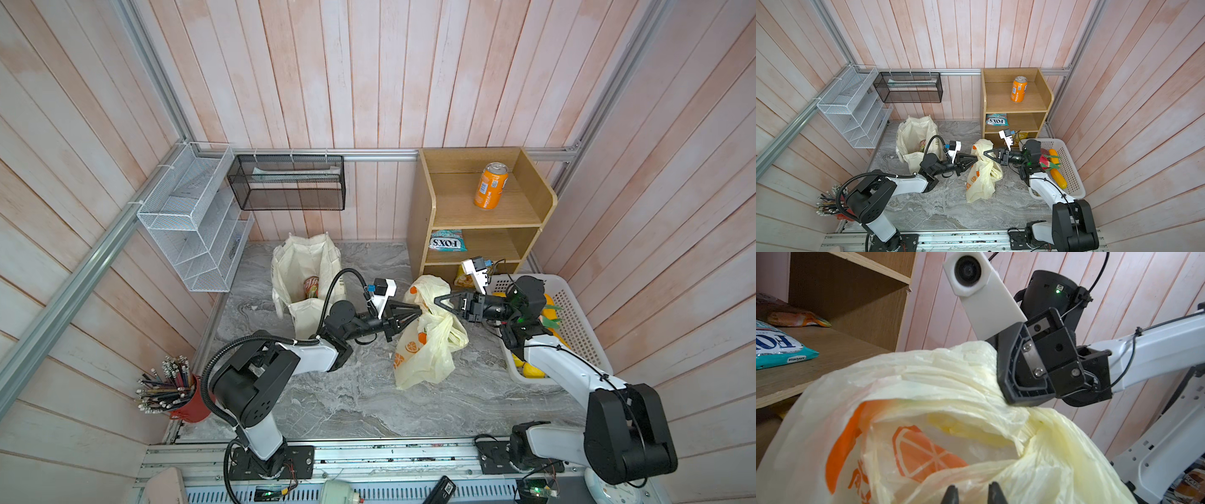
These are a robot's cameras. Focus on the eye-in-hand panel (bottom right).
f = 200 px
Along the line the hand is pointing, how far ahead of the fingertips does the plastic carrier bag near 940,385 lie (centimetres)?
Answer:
3.6
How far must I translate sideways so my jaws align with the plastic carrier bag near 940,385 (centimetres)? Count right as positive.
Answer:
-1.6
